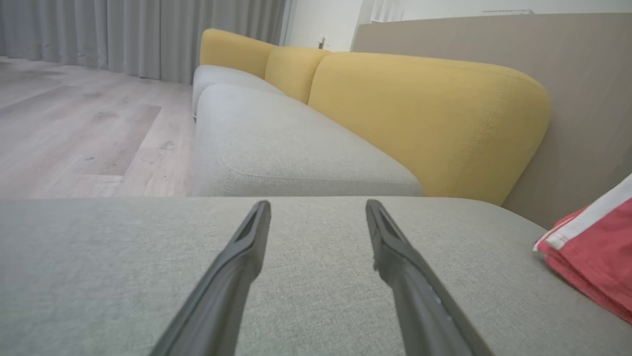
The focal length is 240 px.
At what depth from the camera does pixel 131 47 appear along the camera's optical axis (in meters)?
2.667

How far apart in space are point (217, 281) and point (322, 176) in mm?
455

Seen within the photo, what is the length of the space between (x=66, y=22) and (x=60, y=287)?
367.1 centimetres

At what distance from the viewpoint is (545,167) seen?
0.711m

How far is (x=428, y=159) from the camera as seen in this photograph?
0.720 meters

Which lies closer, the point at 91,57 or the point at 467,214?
the point at 467,214

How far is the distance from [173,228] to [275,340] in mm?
137

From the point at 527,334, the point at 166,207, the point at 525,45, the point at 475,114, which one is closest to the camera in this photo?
the point at 527,334

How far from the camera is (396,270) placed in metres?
0.076

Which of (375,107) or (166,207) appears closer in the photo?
(166,207)

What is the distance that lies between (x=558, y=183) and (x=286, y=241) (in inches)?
34.06

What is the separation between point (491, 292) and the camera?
0.223m

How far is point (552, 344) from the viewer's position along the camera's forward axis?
0.595 feet

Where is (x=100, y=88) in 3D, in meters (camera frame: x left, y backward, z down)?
(1.771, -1.959, -0.738)

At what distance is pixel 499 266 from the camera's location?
0.272 metres

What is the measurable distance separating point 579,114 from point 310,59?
4.327ft

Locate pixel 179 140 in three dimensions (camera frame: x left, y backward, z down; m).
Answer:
(0.760, -1.358, -0.207)

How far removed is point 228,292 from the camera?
6.4 centimetres

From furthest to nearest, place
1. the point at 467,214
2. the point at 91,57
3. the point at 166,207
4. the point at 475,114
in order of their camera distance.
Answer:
the point at 91,57 → the point at 475,114 → the point at 467,214 → the point at 166,207

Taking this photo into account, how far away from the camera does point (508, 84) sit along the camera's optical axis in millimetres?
592

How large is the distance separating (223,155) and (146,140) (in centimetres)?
102.7

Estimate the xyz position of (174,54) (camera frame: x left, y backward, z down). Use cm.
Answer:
(165.7, -287.4, -145.4)

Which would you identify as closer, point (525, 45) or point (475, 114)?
point (475, 114)
